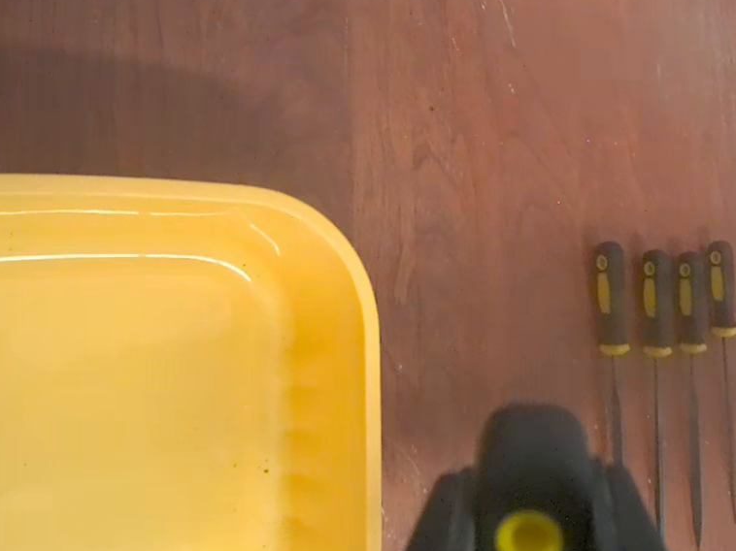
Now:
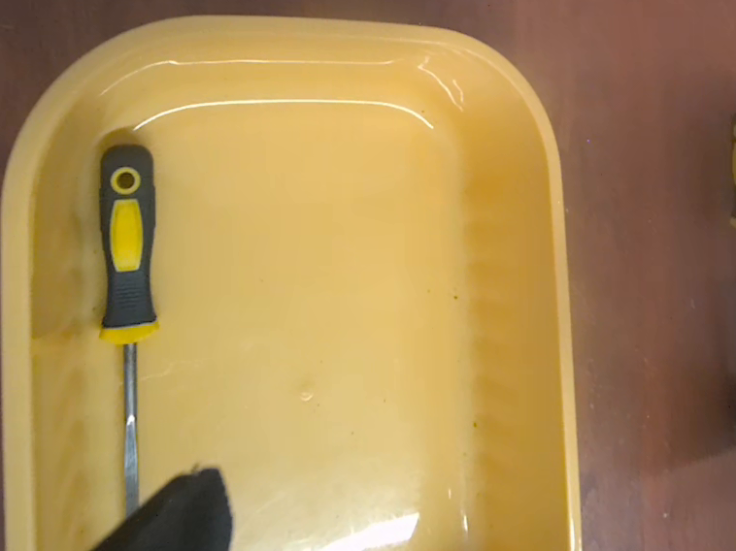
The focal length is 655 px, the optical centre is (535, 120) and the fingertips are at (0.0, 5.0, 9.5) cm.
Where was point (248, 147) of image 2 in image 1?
[28, 309]
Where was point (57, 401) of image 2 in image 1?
out of view
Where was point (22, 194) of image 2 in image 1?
out of view
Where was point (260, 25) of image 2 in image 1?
[43, 183]
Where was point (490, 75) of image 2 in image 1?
[309, 234]
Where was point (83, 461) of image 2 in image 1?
out of view
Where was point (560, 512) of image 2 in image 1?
out of view
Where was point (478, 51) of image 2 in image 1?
[295, 210]
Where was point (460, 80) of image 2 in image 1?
[280, 237]
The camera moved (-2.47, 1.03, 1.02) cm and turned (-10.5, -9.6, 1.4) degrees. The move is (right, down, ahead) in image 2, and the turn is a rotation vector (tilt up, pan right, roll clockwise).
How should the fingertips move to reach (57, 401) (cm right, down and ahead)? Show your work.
Same point in image 1: out of view, so can't triangulate
Depth ~ 20.0 cm
Right of the camera ~ -14.6 cm
Down from the camera ~ 8.0 cm
Offset = (right, down, depth) - fingertips = (-14.6, 8.0, 20.0) - (0.0, 5.0, 9.5) = (-14.6, 3.0, 10.5) cm
Between the fingers? no
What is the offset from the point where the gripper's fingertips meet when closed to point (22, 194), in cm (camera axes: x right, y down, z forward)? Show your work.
Same point in image 1: out of view, so can't triangulate
Depth ~ 16.7 cm
Right of the camera ~ -13.1 cm
Down from the camera ~ 1.7 cm
Offset = (right, down, depth) - fingertips = (-13.1, 1.7, 16.7) - (0.0, 5.0, 9.5) = (-13.1, -3.3, 7.2) cm
Between the fingers? no
